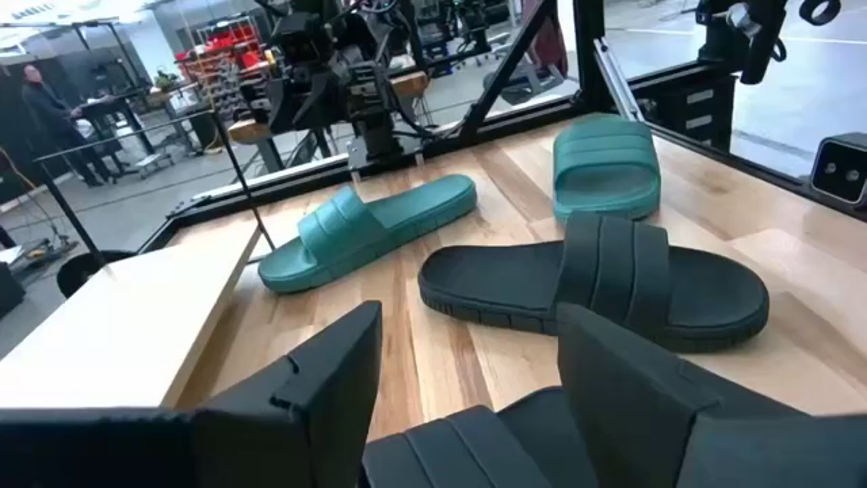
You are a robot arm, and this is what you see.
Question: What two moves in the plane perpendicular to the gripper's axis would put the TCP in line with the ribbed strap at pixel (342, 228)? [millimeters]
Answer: Left: 108 millimeters / down: 80 millimeters.

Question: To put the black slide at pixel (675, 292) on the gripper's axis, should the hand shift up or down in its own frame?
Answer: Down.

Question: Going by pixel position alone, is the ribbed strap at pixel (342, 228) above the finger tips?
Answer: Yes.

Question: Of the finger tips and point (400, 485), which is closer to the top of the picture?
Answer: The finger tips.

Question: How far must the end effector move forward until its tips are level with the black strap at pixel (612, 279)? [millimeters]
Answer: 165 millimeters.

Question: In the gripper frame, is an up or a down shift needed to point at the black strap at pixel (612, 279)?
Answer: Down.

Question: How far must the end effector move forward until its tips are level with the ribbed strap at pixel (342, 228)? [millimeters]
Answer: 333 millimeters.

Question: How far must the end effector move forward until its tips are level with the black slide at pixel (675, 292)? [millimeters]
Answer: 172 millimeters.

